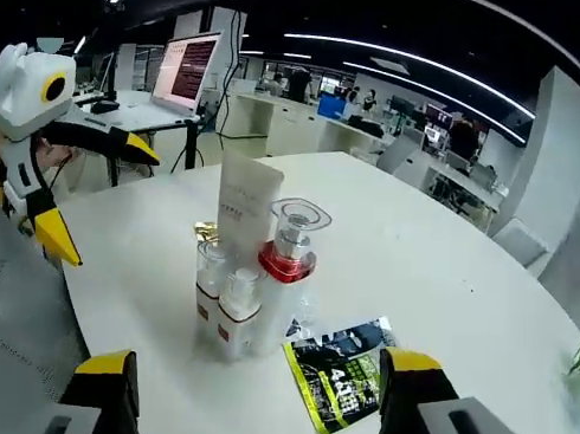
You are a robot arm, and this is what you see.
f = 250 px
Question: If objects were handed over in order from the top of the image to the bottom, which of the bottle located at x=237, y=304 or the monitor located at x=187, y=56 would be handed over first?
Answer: the monitor

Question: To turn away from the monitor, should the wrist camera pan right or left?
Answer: right

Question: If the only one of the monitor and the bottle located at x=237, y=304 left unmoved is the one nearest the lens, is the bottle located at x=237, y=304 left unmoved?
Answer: yes

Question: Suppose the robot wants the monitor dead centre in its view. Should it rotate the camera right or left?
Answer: left

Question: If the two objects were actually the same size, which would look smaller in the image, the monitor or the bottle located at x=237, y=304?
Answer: the monitor

